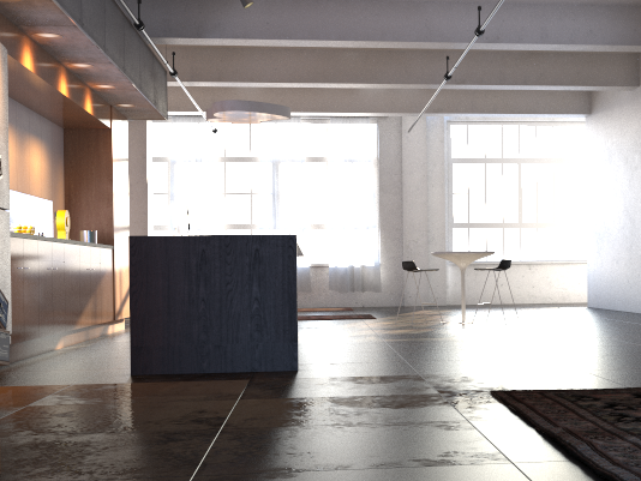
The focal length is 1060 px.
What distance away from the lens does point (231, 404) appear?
5662mm

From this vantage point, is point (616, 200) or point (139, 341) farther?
point (616, 200)

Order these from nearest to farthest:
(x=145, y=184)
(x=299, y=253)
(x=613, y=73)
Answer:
(x=299, y=253) → (x=613, y=73) → (x=145, y=184)

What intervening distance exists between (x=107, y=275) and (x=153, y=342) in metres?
5.30

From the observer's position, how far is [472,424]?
4.67m

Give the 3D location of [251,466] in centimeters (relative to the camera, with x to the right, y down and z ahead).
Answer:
(-24, 80, 383)

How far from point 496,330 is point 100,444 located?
319 inches

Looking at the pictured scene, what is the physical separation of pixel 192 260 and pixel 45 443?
3118mm

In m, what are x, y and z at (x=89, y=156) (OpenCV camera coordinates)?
(-2.70, -0.99, 13.10)

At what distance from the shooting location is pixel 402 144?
21257mm

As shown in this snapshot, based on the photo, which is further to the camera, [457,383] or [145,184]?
[145,184]

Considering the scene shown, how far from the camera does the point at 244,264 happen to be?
7.57 metres

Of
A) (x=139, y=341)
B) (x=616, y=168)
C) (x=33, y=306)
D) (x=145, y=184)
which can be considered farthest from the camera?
(x=145, y=184)

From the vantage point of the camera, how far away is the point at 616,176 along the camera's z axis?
17075 mm

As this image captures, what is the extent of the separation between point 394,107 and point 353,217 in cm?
329

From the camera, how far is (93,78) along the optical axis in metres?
11.4

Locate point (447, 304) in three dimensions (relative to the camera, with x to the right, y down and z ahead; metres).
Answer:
(2.57, 1.29, 21.46)

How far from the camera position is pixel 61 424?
512 centimetres

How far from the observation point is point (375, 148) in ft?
70.5

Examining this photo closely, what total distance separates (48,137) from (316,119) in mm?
9648

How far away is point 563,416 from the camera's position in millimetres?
4650

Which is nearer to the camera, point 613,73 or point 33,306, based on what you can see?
point 33,306

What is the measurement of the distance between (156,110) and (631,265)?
762cm
